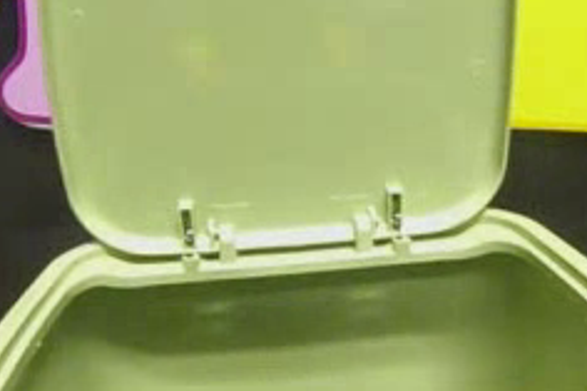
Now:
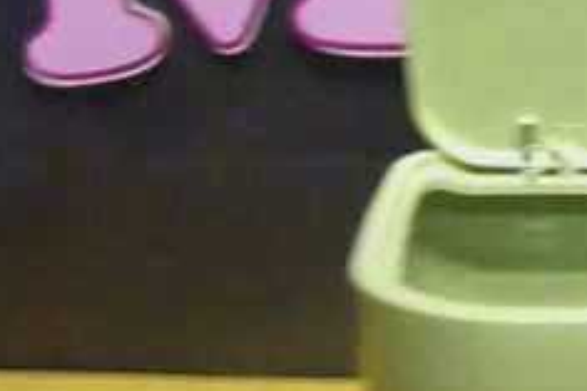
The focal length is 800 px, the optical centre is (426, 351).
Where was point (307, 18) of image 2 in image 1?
[10, 94]
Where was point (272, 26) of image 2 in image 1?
out of view
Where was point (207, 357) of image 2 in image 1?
out of view
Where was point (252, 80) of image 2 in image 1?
out of view
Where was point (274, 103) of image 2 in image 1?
out of view
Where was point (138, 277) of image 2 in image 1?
out of view
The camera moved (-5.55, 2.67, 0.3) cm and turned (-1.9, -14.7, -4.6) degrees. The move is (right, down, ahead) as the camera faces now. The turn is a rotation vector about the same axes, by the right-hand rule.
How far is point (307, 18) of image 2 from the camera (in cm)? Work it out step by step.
Match in image 1: (10, 94)
Lens distortion: too large to triangulate
Estimated depth: about 48.8 cm
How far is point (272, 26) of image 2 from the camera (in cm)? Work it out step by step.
Match in image 1: out of view, so can't triangulate
Estimated depth: about 49.5 cm
